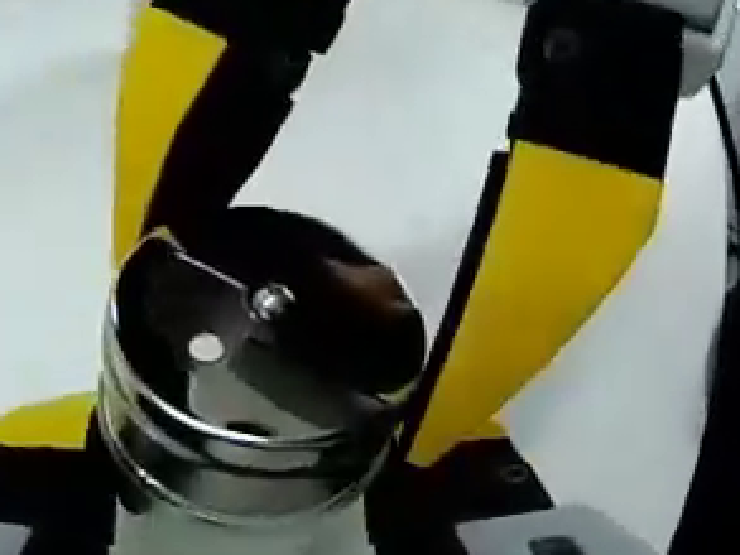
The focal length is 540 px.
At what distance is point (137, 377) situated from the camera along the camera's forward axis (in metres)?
0.064

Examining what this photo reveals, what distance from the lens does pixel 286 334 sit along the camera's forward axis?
73mm

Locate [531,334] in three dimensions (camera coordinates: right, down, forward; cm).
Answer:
(2.0, 0.7, 6.2)

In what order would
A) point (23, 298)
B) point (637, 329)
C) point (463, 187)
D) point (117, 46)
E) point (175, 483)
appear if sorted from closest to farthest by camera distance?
point (175, 483) → point (23, 298) → point (637, 329) → point (463, 187) → point (117, 46)

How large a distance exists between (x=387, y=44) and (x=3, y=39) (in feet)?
1.069

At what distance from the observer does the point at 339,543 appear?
131 millimetres

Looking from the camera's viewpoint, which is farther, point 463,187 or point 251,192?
point 463,187

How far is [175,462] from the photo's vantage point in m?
0.068

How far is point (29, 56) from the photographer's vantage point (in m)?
0.281

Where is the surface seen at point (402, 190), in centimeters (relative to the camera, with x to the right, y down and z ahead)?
(1.7, -4.3, 26.4)

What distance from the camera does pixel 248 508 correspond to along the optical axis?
7.5 cm

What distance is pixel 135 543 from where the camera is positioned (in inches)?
4.46

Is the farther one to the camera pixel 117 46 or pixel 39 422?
pixel 117 46

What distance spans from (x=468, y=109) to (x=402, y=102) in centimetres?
5.2

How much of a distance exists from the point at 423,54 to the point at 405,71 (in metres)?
0.062

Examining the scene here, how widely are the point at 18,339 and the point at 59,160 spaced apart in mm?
109

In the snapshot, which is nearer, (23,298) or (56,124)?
(23,298)

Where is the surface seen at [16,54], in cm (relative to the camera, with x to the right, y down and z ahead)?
(-23.8, -14.6, 27.9)

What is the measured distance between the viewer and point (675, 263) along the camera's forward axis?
0.279 meters

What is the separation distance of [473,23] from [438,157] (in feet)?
1.214

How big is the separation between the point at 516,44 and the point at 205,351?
59.1 centimetres

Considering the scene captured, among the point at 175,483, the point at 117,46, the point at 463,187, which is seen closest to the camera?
the point at 175,483

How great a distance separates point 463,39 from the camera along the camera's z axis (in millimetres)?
512
